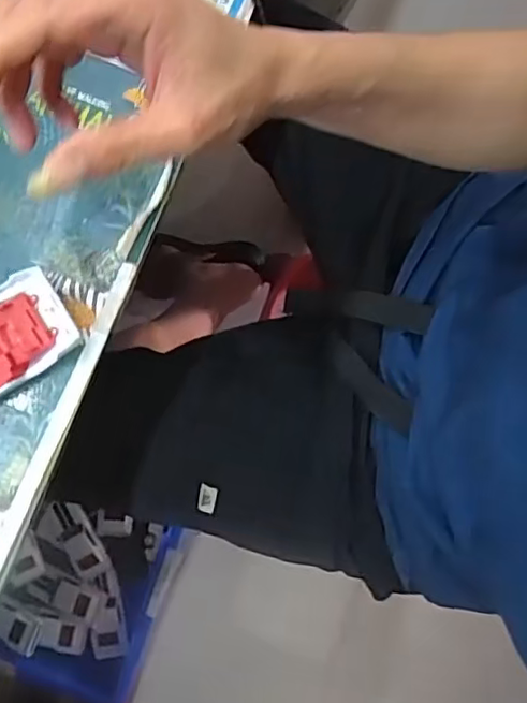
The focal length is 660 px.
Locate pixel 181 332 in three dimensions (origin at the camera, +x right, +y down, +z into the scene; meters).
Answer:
(-0.109, -0.029, 0.849)

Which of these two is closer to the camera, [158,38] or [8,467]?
[158,38]

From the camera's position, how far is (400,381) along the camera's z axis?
51.6 cm

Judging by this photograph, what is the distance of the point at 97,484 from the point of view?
59.1 cm

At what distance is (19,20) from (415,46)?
21.8cm

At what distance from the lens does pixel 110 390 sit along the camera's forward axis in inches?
23.93

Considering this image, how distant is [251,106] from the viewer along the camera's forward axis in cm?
27.3

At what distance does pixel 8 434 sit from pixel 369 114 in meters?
0.28

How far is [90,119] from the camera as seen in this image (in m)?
0.40

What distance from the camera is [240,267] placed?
1.02 metres

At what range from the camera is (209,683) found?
1125mm

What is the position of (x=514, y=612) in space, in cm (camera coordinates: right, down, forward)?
(13.1, 13.6, 39.7)

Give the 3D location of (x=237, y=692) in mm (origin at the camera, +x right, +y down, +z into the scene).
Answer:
(-51, 531, 1128)

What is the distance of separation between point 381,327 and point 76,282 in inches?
9.85

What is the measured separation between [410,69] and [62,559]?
3.141 feet

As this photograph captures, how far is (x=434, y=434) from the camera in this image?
19.32 inches

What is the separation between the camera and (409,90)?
347mm

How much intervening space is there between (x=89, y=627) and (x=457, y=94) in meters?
0.96

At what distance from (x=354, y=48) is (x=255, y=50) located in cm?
7.3
